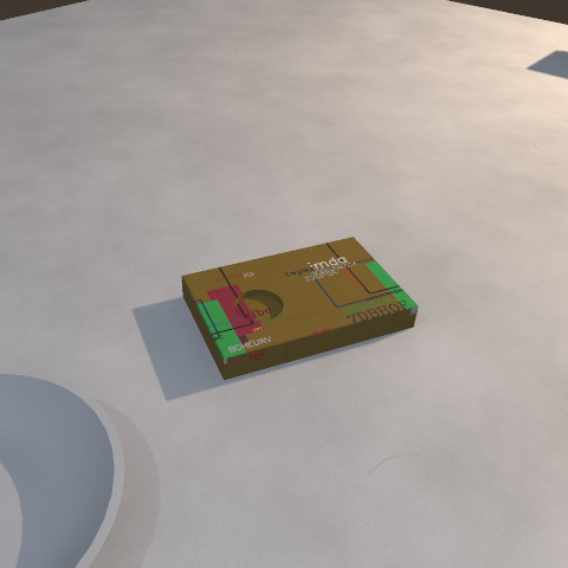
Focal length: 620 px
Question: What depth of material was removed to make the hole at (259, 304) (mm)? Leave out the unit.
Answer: 3

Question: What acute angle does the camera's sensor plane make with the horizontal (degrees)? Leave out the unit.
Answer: 52

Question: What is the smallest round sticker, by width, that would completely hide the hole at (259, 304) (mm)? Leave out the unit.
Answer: 20

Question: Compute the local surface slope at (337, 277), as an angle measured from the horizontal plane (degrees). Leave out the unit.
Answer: 0

